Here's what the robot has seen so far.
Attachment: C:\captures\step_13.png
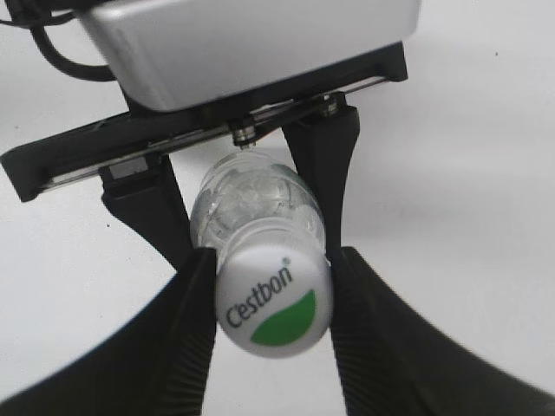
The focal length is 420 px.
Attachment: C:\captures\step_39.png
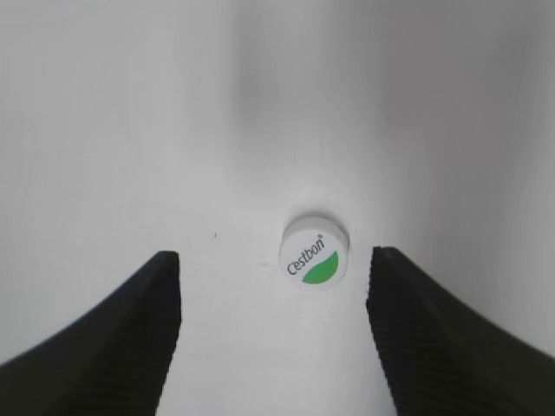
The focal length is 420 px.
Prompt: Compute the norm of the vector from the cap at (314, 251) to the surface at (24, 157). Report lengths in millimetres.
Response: 147

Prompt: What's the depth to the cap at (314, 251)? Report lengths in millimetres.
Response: 187

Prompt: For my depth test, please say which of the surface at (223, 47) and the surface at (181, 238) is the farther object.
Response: surface at (181, 238)

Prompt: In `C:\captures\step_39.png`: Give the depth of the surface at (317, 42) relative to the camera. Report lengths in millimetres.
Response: 173

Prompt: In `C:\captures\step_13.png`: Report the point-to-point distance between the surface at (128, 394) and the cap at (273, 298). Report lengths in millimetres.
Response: 49

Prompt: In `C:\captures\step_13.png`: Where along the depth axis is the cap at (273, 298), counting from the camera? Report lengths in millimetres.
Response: 105

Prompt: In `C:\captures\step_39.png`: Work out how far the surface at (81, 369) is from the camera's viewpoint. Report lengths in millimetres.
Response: 67

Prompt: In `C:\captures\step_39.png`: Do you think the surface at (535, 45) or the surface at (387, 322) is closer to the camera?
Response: surface at (387, 322)

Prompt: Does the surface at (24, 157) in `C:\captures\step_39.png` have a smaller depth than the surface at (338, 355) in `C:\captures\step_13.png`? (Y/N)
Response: N.

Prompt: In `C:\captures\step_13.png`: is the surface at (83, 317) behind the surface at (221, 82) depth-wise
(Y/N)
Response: Y.

